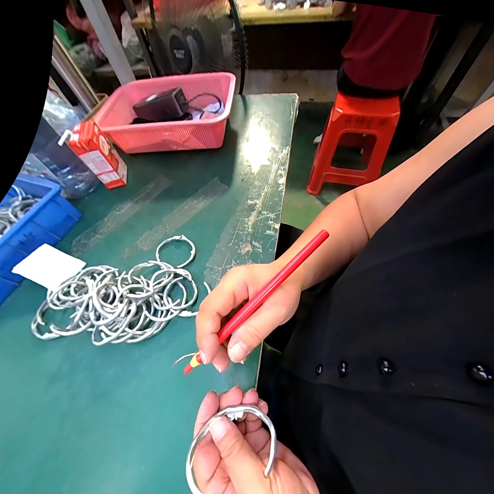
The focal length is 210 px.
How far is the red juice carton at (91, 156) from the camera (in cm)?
43.1
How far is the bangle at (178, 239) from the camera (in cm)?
35.8
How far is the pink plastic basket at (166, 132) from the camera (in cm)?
50.7
